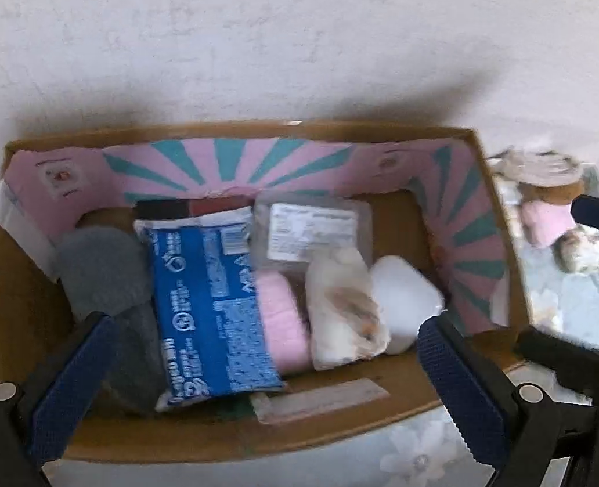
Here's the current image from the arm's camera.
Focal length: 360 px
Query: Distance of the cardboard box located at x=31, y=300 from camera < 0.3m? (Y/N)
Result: Y.
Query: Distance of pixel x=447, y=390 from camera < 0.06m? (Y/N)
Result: N.
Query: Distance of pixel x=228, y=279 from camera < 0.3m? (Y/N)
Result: Y.
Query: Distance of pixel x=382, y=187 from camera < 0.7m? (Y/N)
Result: Y.
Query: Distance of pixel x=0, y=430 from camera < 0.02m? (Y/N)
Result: N.
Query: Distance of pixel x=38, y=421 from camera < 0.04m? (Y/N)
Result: N.
